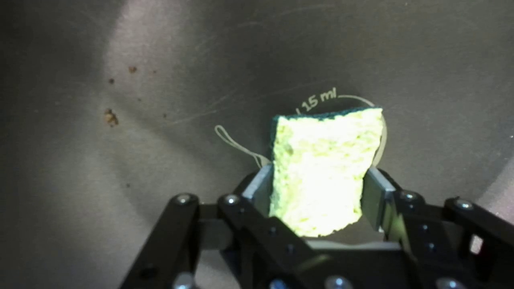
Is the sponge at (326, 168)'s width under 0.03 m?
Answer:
no
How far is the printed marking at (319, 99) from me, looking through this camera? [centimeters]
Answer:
14.7 cm
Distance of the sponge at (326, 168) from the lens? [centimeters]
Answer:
14.1 cm
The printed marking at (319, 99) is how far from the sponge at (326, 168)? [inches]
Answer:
1.4 in
